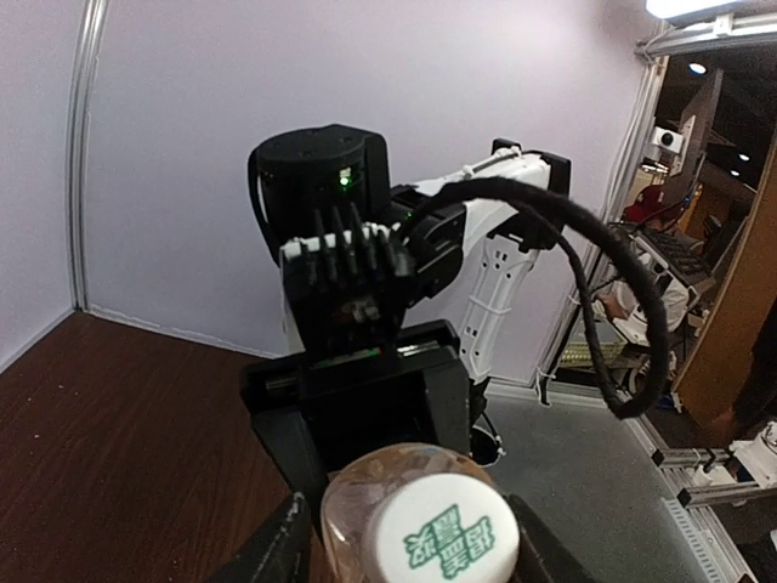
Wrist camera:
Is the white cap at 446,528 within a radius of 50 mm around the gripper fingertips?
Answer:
yes
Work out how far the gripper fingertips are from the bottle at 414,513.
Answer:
approximately 0.9 in
